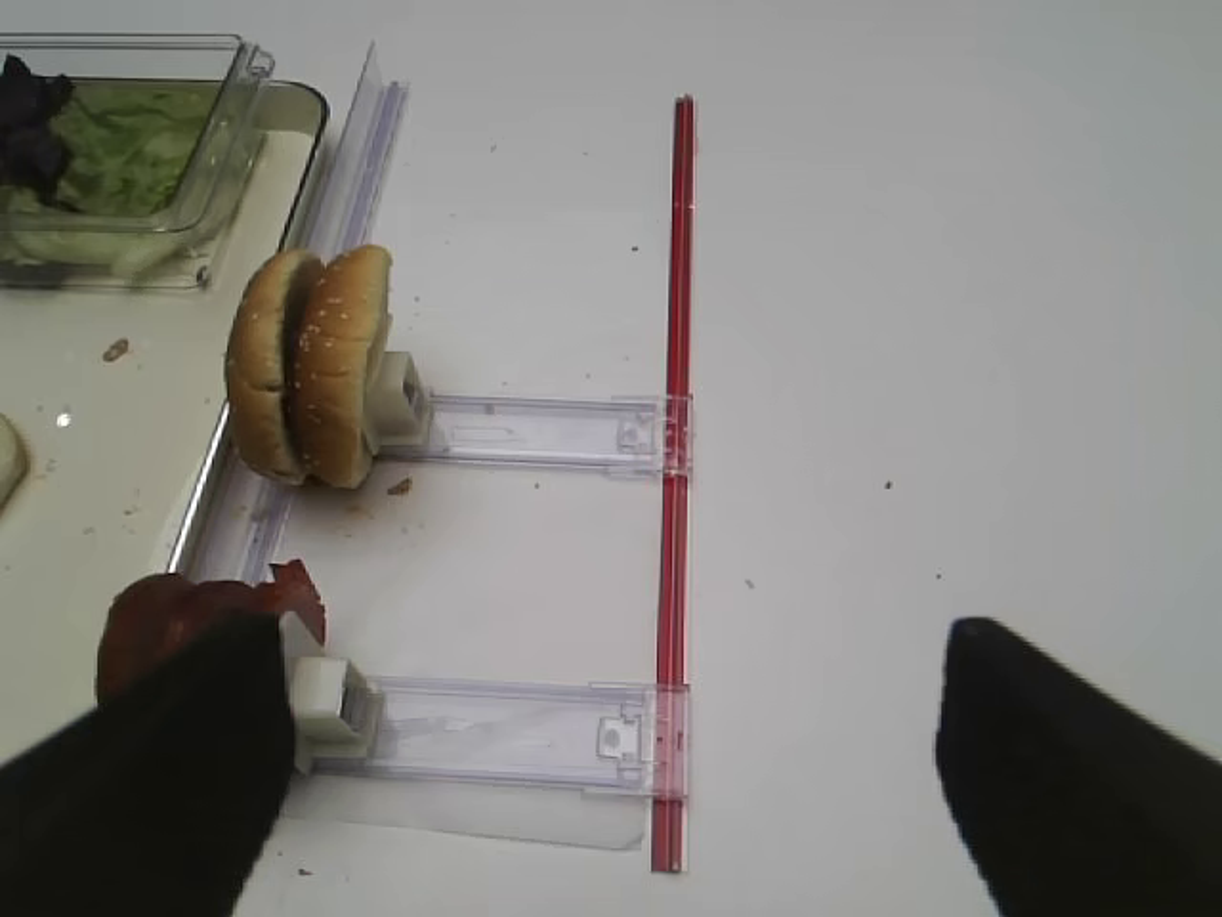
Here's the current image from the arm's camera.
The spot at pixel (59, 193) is 2 centimeters above the table.
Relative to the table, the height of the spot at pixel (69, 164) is 2 centimeters.
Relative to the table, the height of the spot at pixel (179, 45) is 4 centimeters.
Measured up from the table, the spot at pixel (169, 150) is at 3 centimeters.
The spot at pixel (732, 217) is 0 centimeters above the table.
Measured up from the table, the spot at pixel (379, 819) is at 0 centimeters.
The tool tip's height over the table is 22 centimeters.
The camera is 33 centimeters above the table.
